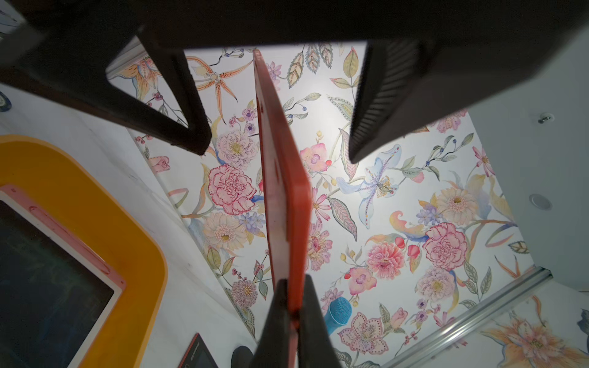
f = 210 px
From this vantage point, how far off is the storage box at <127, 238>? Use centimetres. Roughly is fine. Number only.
32
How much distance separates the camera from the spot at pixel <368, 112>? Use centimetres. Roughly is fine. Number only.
9
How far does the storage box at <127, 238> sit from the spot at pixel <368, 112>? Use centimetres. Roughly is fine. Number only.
38
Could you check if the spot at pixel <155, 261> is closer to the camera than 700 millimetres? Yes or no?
Yes
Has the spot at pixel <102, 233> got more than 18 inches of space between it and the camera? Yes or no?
No
